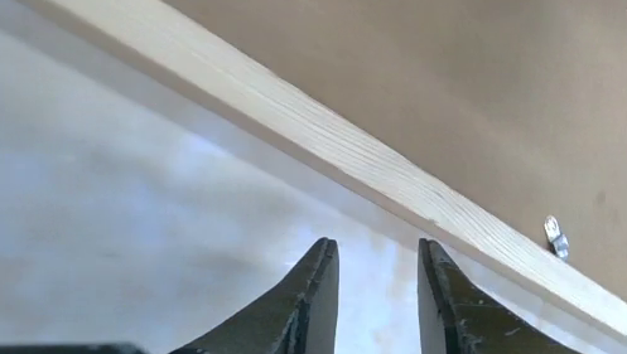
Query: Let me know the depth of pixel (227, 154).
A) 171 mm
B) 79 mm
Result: A
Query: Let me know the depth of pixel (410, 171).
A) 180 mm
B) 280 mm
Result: A
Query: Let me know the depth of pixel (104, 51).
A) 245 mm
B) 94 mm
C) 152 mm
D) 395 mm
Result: C
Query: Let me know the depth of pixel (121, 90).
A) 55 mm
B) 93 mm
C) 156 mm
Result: C
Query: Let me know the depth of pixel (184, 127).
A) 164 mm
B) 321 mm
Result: A
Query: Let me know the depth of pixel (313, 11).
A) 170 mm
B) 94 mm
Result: A
